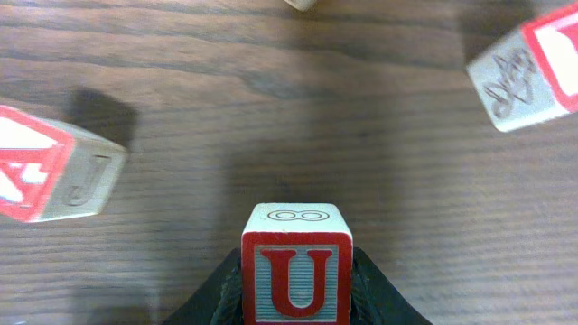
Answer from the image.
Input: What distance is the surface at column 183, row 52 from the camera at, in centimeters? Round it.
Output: From the lens, the surface at column 183, row 52 is about 12 centimeters away.
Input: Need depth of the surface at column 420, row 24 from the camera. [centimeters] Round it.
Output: The distance between the lens and the surface at column 420, row 24 is 12 centimeters.
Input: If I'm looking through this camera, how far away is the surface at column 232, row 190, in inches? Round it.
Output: In camera coordinates, the surface at column 232, row 190 has a depth of 5 inches.
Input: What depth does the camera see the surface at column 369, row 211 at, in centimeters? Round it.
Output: From the lens, the surface at column 369, row 211 is about 12 centimeters away.
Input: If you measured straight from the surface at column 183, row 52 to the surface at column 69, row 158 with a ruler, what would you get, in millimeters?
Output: From the surface at column 183, row 52 to the surface at column 69, row 158 it is 61 millimeters.
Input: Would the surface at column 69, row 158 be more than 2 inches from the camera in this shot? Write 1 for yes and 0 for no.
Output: 1
